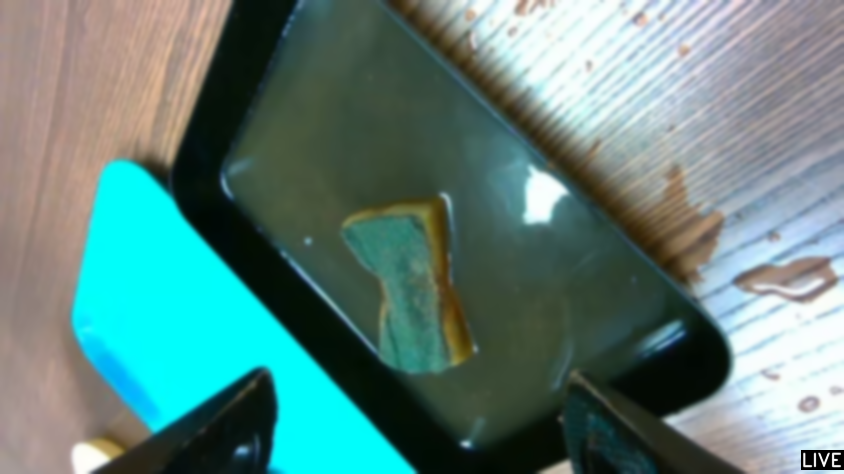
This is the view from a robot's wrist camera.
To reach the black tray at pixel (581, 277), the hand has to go right.
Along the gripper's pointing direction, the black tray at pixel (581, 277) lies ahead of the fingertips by 111 mm.
